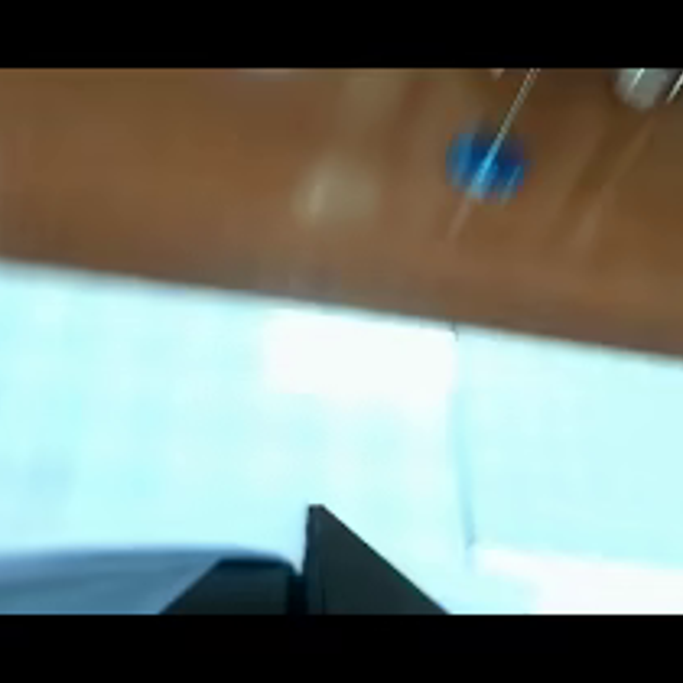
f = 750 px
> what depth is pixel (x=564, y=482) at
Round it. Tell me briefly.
Its depth is about 68 centimetres.
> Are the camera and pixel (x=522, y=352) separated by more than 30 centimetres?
yes
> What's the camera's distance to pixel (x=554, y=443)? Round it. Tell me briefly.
I'd say 70 centimetres.
